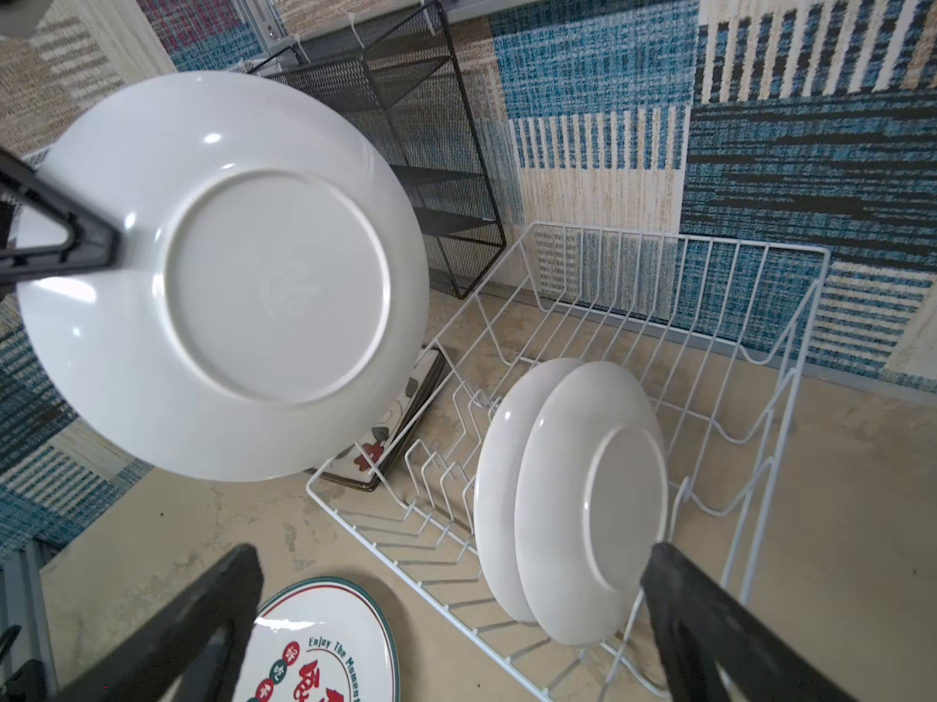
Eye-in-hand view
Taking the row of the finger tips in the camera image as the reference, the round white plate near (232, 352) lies above it.
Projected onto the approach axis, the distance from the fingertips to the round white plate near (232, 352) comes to 108 millimetres.
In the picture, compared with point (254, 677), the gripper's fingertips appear higher.
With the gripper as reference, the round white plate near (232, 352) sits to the left.
